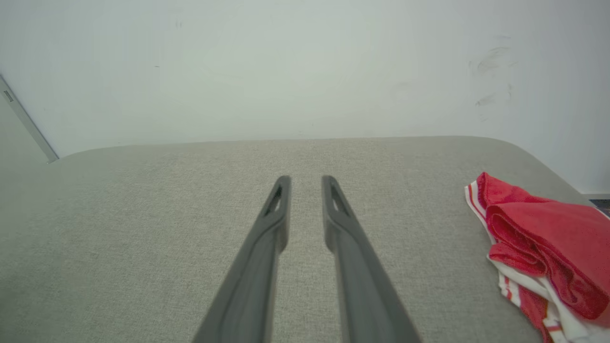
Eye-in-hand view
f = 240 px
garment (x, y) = [538, 228]
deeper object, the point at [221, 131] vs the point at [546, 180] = The point at [221, 131].
